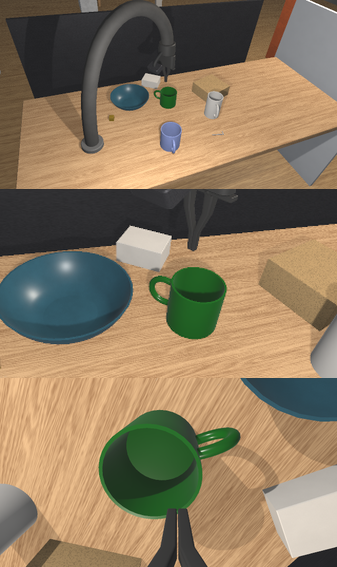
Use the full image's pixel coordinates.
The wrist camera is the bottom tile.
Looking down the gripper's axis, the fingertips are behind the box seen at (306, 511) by 7 centimetres.
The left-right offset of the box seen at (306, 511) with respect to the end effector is 12 centimetres right.
